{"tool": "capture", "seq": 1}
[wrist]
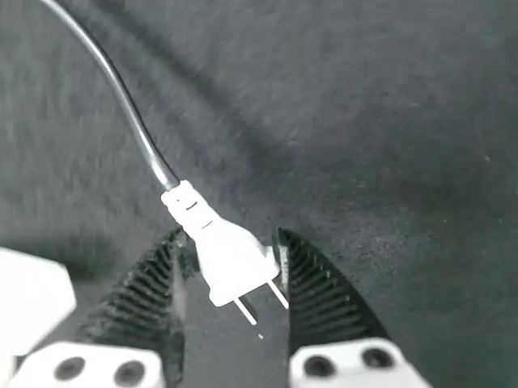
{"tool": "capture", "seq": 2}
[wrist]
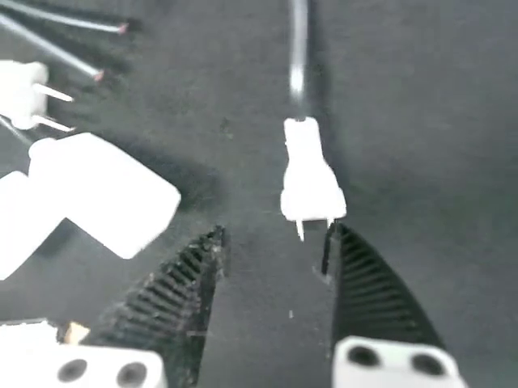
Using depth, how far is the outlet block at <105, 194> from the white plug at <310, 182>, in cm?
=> 7.5 cm
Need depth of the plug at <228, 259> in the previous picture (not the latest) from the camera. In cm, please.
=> 11.4 cm
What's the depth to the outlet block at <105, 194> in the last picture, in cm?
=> 13.2 cm
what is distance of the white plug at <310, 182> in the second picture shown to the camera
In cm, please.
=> 13.7 cm
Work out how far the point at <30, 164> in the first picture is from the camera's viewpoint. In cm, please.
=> 13.6 cm
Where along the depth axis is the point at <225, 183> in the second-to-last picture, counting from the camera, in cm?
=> 13.5 cm
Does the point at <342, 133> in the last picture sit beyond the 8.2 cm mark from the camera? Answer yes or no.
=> yes
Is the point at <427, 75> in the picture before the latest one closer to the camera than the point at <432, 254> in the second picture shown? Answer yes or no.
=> yes
